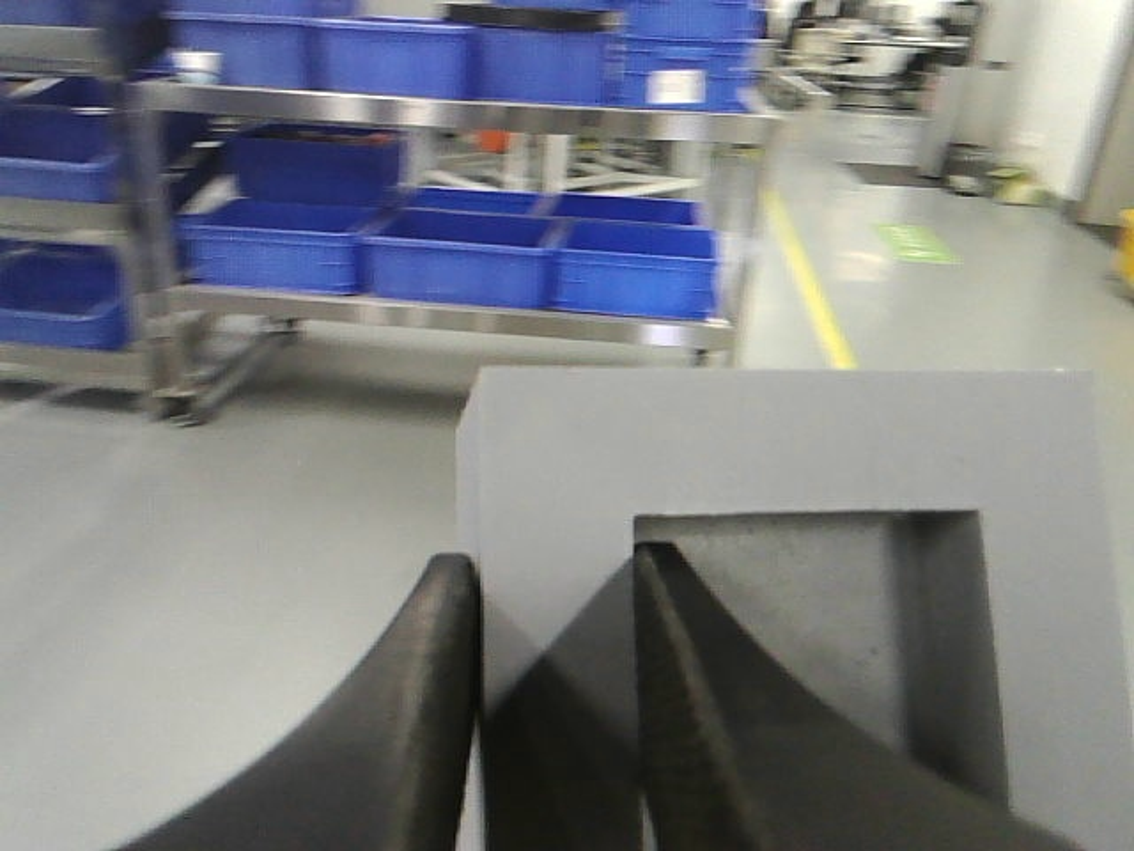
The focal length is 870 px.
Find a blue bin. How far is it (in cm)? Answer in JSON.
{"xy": [621, 270], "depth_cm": 215.4}
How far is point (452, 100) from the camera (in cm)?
201.7
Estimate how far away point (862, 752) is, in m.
0.07
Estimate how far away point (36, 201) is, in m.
2.22
